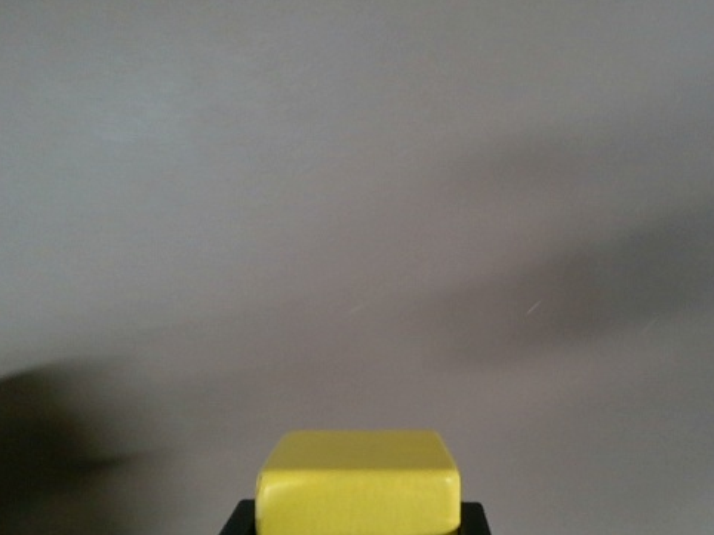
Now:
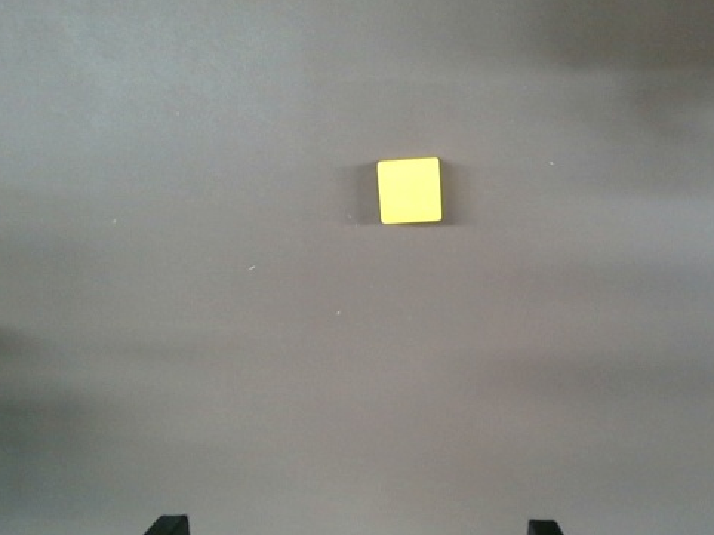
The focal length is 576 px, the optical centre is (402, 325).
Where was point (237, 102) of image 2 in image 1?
[472, 115]
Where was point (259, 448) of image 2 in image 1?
[577, 510]
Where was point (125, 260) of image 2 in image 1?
[376, 349]
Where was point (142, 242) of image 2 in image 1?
[392, 322]
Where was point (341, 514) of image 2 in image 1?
out of view
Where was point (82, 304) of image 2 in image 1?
[337, 415]
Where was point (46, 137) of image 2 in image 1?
[251, 237]
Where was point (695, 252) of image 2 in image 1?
out of view
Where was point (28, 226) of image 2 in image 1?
[256, 346]
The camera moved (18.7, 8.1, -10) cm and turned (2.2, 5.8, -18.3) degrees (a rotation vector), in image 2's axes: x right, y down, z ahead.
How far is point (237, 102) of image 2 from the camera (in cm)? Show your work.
Same point in image 1: (472, 115)
Lens distortion: small
Corrected for the turn = (472, 115) rotated by (-2.2, -5.8, 18.3) degrees = (471, 164)
Disparity in x = 471 − 237 = 234 px
Pixels from centre = 471 − 402 = 69 px
Depth = (focal length × move right − pixels from centre × move ahead) / disparity = (576 × 18.7 − 69 × (-10)) / 234 = (10771.2 − (-690)) / 234 = 11461.2 / 234 = 49.0 cm
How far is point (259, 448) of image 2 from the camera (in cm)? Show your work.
Same point in image 1: (577, 510)
Lens distortion: small
Corrected for the turn = (577, 510) rotated by (-2.2, -5.8, 18.3) degrees = (449, 567)
Disparity in x = 449 − 259 = 190 px
Pixels from centre = 449 − 402 = 47 px
Depth = (focal length × move right − pixels from centre × move ahead) / disparity = (576 × 18.7 − 47 × (-10)) / 190 = (10771.2 − (-470)) / 190 = 11241.2 / 190 = 59.2 cm
